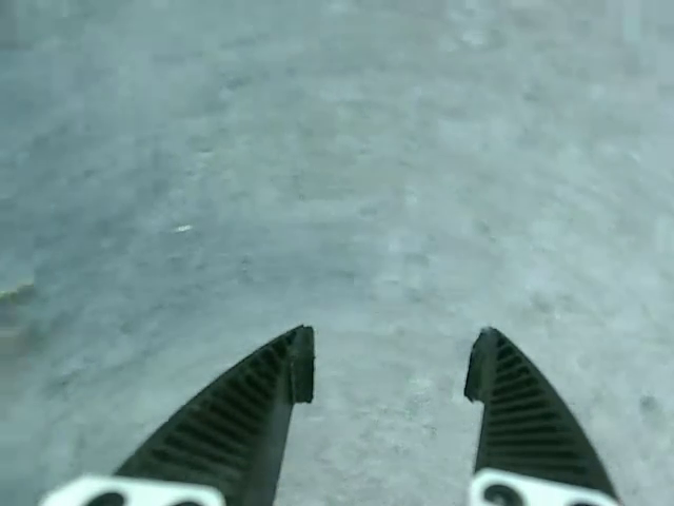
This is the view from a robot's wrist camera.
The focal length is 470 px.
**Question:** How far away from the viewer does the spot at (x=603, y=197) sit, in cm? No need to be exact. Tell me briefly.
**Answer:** 16 cm.

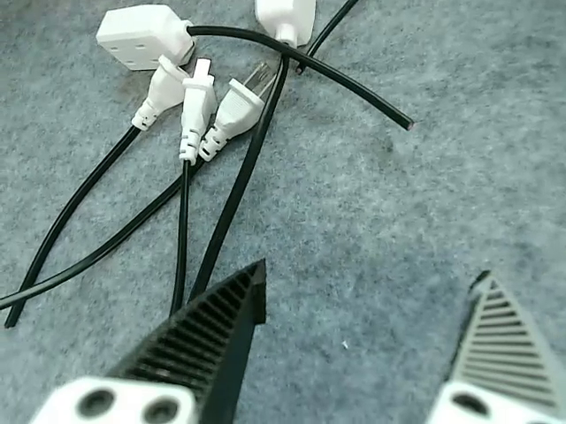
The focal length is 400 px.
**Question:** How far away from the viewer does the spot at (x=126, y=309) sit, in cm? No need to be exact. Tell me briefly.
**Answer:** 18 cm.

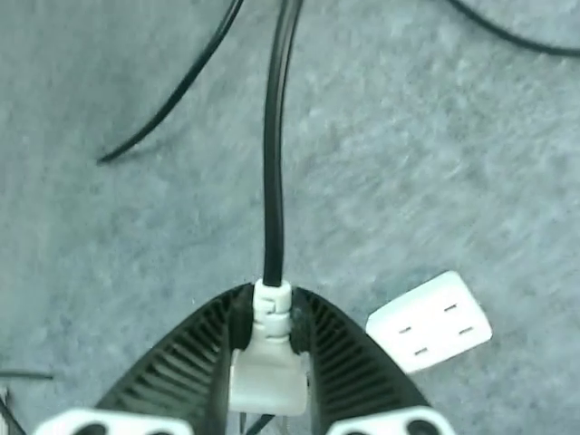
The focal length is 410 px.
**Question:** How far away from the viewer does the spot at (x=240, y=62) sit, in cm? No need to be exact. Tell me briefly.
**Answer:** 19 cm.

